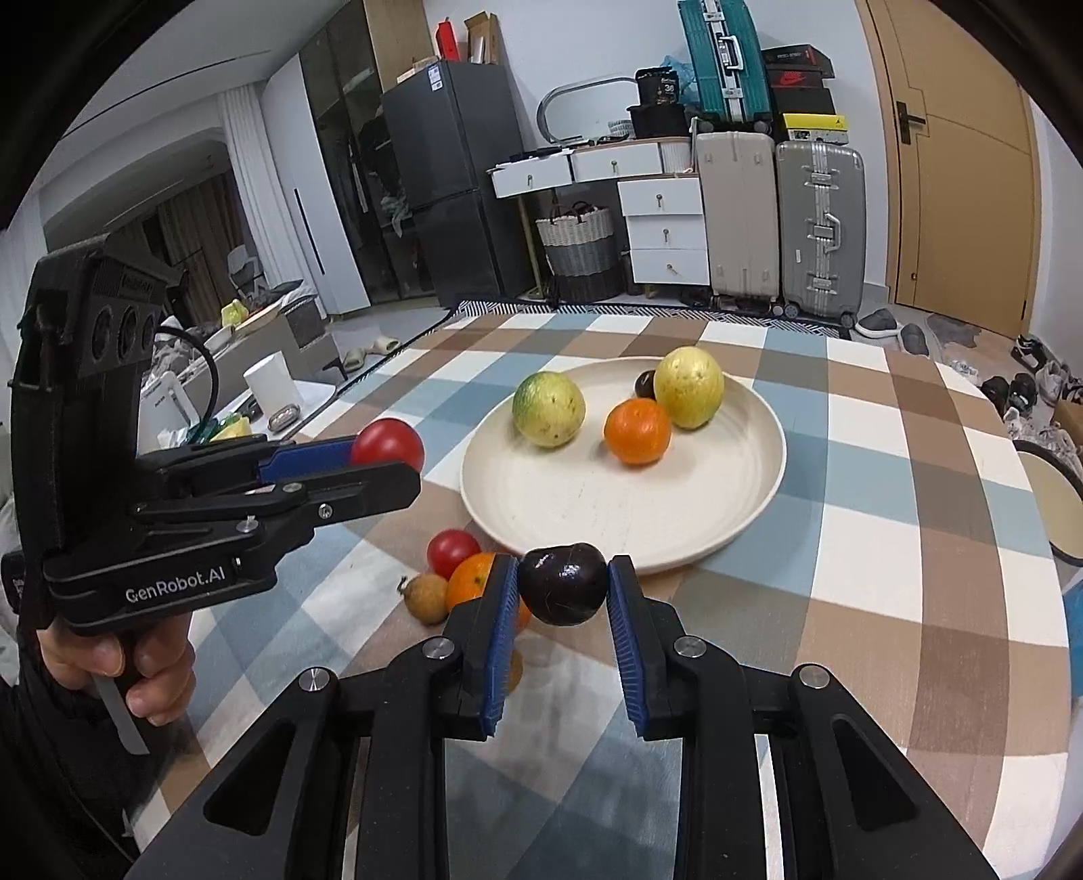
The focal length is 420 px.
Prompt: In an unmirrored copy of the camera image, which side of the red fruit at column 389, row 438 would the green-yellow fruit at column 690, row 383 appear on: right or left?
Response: right

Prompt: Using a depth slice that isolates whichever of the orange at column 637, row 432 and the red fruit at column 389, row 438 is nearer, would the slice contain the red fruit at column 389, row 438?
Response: yes

